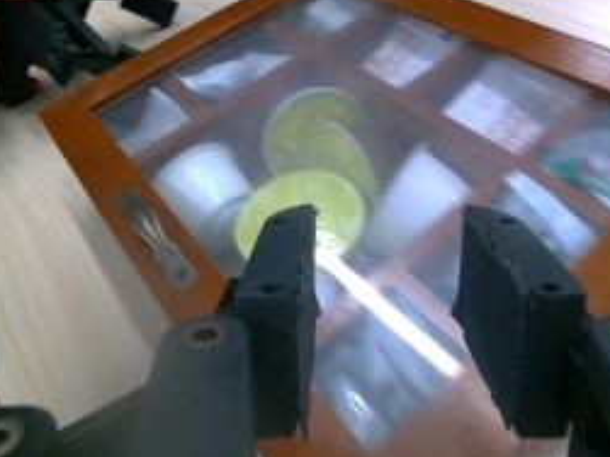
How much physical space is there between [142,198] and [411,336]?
12.2 centimetres

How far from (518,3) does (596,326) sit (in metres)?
0.336

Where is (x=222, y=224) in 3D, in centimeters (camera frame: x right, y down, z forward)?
(-3.3, -0.2, 21.6)

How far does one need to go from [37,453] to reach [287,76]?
0.750 ft

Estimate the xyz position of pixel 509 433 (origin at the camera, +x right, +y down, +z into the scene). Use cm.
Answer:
(4.5, 4.5, 11.4)

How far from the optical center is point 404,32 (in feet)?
0.854

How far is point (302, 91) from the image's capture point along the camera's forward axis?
25.3cm

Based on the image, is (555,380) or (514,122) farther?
(514,122)

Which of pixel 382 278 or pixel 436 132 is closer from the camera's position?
pixel 382 278

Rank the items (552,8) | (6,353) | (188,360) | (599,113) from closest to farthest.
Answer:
(188,360), (599,113), (6,353), (552,8)

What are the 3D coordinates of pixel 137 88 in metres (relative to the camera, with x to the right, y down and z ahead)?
(-0.086, -0.072, 0.278)

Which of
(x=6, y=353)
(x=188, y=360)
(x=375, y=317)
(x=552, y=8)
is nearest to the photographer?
(x=188, y=360)

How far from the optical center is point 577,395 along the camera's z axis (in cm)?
7.0

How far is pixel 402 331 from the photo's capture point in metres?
0.160

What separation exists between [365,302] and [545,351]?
0.329 ft

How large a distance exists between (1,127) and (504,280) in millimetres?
416

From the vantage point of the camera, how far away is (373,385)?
0.491ft

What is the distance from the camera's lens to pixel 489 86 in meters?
0.219

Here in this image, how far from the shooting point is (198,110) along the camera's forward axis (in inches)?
10.22

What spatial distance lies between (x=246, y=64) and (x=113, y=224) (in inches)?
4.50

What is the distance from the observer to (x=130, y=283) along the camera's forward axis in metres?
0.274

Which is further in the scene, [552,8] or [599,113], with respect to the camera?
[552,8]

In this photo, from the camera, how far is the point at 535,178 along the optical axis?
0.183 meters
